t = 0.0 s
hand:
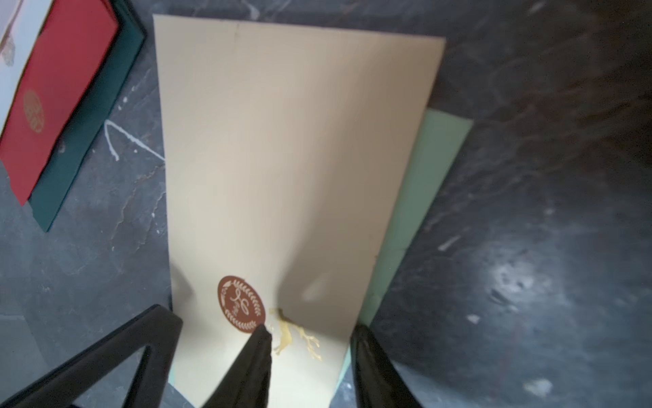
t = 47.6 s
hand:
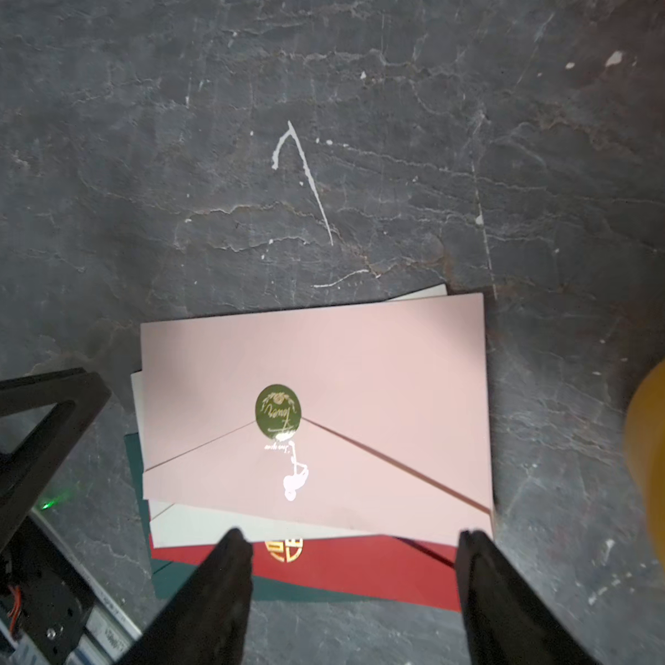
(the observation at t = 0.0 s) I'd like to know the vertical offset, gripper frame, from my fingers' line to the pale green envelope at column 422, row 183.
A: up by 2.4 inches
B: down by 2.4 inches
A
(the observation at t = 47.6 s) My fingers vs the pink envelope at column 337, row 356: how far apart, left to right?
Left by 0.6 inches
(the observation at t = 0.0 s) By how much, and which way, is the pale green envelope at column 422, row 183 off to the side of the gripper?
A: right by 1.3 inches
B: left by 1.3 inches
A
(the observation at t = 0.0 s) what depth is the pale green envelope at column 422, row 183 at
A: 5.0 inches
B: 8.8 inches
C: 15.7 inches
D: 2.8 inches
D
